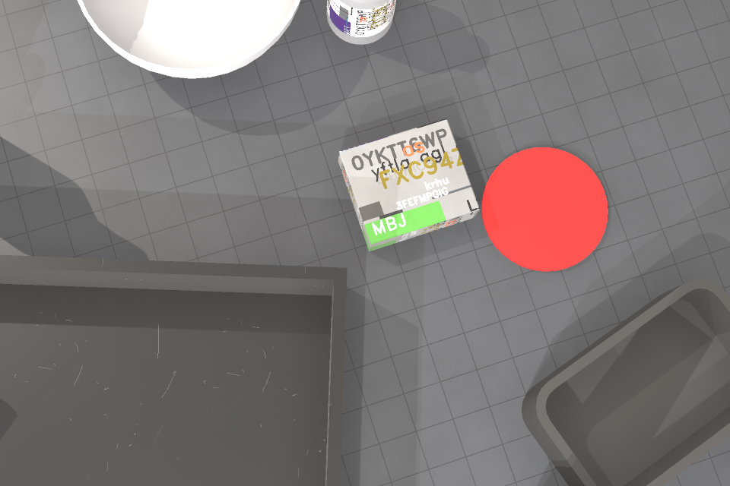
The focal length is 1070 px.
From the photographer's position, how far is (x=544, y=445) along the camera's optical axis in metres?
0.768

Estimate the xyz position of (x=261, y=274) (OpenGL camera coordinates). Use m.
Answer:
(-0.070, -0.021, -0.725)

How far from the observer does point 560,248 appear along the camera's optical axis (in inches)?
31.94

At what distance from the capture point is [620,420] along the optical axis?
789mm

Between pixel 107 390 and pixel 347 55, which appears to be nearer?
pixel 107 390

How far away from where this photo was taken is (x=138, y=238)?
0.802m

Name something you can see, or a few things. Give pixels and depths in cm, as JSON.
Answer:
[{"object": "coaster", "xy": [544, 209], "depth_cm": 81.7}]

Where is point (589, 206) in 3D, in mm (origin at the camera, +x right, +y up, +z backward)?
(172, 28, -819)

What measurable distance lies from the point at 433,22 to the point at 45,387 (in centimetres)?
40.6

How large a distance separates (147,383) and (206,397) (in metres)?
0.044

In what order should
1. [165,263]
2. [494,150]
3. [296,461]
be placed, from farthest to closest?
[494,150] > [296,461] > [165,263]

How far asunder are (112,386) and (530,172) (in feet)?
1.152

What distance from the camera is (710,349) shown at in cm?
80.2

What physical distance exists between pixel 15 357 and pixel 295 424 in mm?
209

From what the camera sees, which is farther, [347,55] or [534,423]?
[347,55]

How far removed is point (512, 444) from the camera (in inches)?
30.89

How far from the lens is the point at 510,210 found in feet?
2.675

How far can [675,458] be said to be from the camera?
751 millimetres
